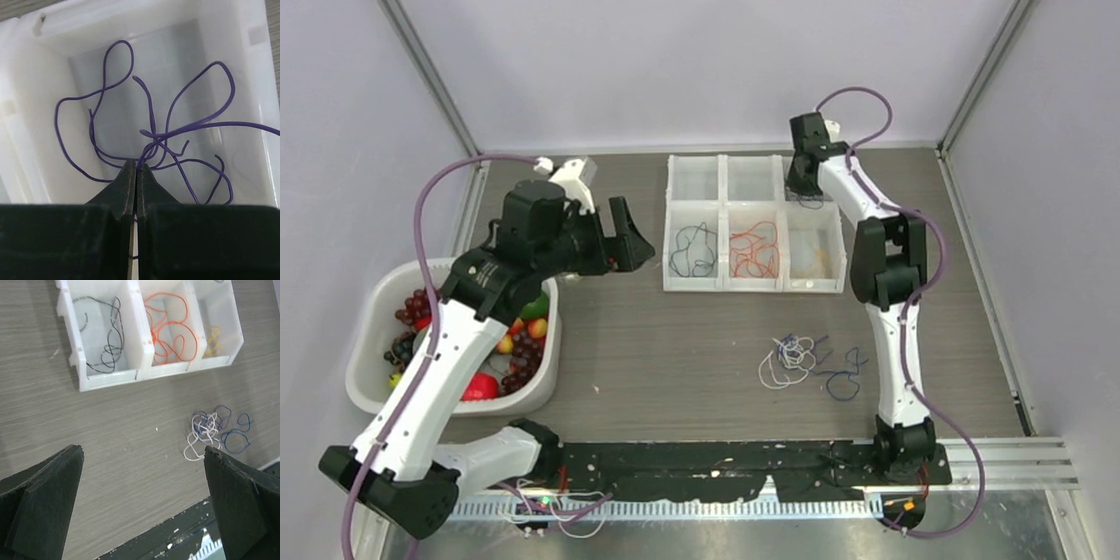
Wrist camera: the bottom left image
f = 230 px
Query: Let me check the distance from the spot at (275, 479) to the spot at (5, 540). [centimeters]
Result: 9.4 cm
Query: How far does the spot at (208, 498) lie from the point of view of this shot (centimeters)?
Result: 52.8 cm
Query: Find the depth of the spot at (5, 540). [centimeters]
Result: 6.9 cm
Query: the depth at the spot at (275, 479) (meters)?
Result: 0.084 m
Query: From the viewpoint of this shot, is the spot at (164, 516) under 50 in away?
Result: yep
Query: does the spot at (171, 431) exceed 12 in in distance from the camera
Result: yep
